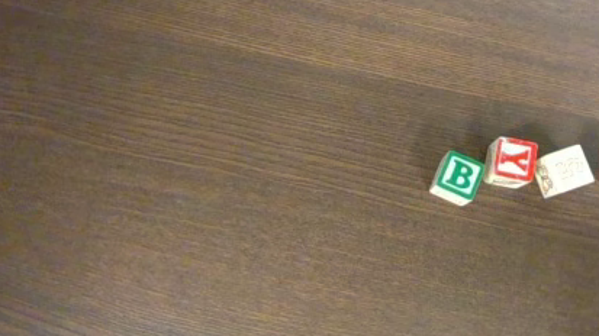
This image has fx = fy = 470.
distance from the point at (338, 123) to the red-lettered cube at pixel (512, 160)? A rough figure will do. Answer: Taking depth into account, the point at (338, 123) and the red-lettered cube at pixel (512, 160) are 6 in apart.
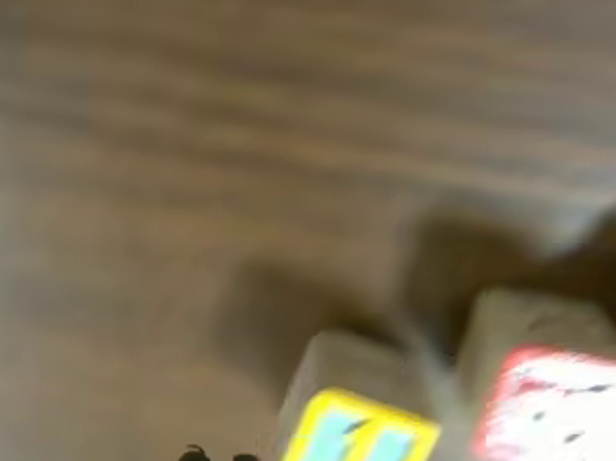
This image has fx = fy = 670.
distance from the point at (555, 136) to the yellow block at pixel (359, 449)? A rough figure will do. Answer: Taking depth into account, the point at (555, 136) and the yellow block at pixel (359, 449) are 3 in apart.
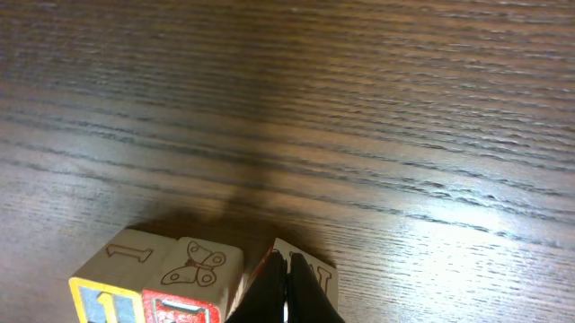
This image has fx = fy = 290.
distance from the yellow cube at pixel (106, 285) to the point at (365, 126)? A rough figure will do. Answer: Taking depth into account, the yellow cube at pixel (106, 285) and the point at (365, 126) are 4 in apart.
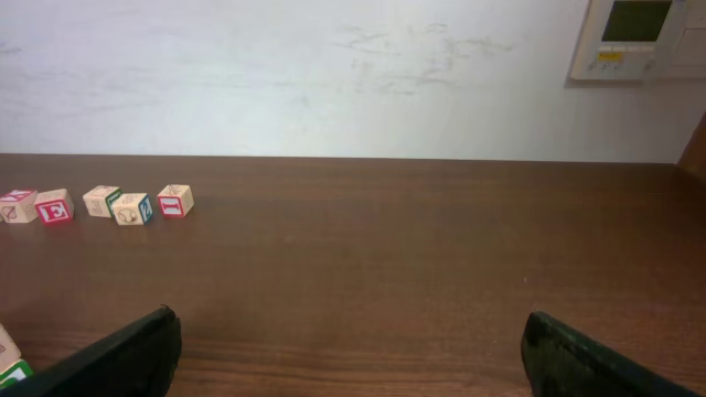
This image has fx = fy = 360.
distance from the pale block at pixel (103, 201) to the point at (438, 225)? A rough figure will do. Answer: Taking depth into account, the pale block at pixel (103, 201) and the point at (438, 225) are 17 in apart.
